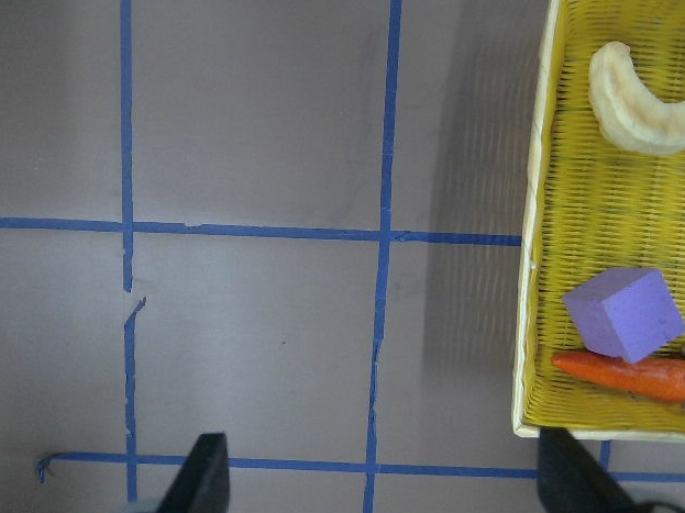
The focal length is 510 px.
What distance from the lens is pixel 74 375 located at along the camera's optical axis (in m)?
0.504

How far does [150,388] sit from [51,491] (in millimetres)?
157

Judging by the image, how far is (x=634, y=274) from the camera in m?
0.434

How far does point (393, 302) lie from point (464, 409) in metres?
0.130

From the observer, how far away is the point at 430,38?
45.8cm

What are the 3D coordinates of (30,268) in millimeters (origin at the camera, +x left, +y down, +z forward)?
(301, 12, 489)

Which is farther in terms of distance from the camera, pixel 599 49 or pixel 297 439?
pixel 297 439

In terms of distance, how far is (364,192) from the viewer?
1.566 feet

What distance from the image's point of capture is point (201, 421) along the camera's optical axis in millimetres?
509

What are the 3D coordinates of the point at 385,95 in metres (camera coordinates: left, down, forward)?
(-0.039, -0.147, 0.465)

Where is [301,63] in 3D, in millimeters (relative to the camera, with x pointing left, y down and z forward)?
(37, -175, 461)

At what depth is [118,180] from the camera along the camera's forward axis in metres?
0.477

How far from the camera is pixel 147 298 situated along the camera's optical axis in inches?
19.39

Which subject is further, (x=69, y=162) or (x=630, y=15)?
(x=69, y=162)

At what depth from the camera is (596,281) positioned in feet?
1.518

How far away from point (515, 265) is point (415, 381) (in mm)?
149

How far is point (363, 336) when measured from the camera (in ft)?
1.628

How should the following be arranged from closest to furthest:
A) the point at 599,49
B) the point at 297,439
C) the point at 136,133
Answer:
the point at 599,49, the point at 136,133, the point at 297,439

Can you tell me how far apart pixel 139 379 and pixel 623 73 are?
1.705 ft

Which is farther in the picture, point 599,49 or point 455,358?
point 455,358

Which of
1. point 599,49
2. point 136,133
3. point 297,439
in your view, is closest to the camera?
point 599,49

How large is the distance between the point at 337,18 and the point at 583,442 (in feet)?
1.552

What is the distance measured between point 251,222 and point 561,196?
289 millimetres
